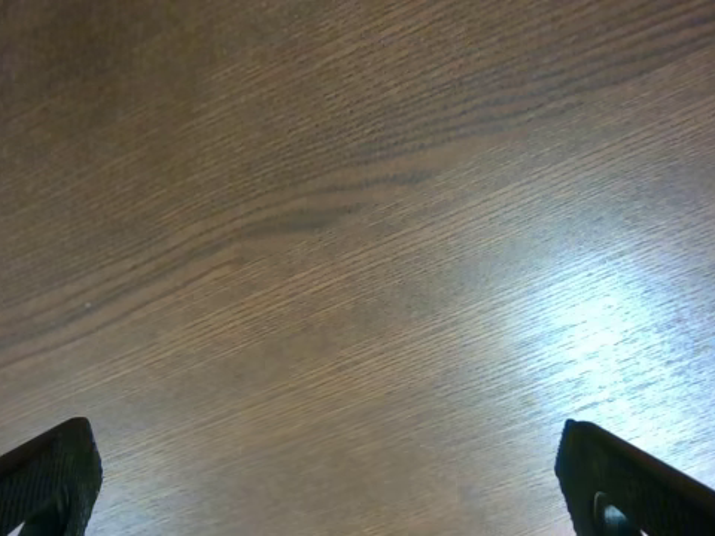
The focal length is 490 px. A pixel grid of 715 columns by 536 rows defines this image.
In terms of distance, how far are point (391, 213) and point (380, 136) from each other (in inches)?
1.44

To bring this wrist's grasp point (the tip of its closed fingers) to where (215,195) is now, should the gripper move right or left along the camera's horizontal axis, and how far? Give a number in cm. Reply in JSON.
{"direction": "left", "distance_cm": 6.3}

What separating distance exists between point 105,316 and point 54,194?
65 mm

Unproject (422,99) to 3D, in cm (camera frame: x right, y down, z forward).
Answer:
(2.9, -7.7, 22.0)

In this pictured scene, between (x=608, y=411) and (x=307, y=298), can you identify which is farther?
(x=608, y=411)

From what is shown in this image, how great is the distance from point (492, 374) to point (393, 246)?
0.088m

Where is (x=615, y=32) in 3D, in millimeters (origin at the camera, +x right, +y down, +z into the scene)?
(114, -104, 217)

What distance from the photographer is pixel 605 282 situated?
249 millimetres

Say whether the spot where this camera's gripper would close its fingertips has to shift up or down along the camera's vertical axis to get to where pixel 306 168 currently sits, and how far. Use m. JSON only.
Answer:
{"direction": "up", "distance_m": 0.081}

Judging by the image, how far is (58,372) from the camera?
24.8cm

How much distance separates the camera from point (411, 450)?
0.270 metres

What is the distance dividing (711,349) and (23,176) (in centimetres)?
35.8

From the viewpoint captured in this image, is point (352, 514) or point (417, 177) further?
point (352, 514)

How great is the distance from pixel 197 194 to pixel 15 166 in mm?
87

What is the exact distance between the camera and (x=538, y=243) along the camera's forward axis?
24.2 centimetres

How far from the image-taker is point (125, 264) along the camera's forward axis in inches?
9.19

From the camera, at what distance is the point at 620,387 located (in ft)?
0.872

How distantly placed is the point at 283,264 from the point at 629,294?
6.91 inches

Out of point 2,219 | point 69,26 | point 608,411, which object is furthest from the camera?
point 608,411

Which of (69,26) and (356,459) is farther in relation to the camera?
(356,459)

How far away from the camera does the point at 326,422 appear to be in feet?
0.863

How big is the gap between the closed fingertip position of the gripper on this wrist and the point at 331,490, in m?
0.203

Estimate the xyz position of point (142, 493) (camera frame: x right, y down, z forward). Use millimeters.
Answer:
(-124, 130, 270)

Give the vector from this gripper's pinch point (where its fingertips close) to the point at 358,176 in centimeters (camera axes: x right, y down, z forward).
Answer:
(0.5, -7.8, 13.3)

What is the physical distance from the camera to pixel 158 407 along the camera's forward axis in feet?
0.838

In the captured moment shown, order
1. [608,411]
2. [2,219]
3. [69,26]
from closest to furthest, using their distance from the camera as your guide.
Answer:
[69,26] → [2,219] → [608,411]

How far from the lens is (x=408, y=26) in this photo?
0.212 metres
